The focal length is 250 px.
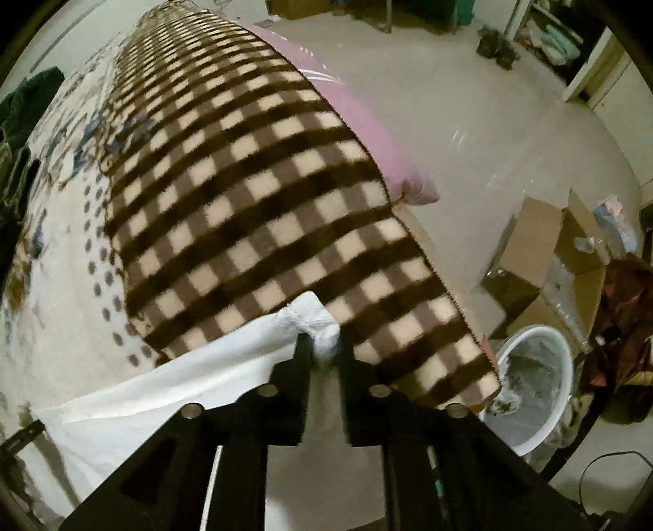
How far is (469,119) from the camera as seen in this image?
1051 millimetres

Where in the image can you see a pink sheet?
(367, 123)

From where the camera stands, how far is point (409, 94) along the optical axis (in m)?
1.10

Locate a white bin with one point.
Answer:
(534, 380)

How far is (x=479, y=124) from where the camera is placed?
40.96 inches

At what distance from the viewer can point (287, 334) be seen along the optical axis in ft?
0.39

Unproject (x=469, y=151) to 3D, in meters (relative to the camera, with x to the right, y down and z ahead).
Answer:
(0.714, -0.623, 1.002)

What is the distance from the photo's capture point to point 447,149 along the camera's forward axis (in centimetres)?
101.2

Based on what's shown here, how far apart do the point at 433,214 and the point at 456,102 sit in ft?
2.84

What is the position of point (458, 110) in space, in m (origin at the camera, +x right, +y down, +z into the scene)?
(0.756, -0.953, 1.069)

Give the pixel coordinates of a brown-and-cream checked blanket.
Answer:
(265, 196)

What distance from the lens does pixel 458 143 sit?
3.331ft

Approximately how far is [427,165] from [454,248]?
408 millimetres

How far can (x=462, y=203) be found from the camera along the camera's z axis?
37.32 inches

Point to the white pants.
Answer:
(314, 322)

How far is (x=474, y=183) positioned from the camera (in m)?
0.96

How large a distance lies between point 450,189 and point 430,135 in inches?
12.92
